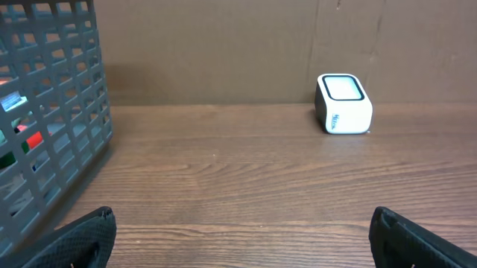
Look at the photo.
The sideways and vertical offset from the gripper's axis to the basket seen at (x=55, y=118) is 203 mm left and 28 mm down.
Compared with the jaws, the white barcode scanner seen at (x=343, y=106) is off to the right.
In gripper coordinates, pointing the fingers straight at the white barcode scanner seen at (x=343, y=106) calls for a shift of 199 mm right and 82 mm down.
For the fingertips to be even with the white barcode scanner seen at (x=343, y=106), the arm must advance 367 mm.
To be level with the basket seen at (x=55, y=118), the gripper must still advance 174 mm.
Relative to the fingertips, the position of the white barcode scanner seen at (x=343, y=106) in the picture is higher.
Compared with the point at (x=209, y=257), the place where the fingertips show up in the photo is higher.
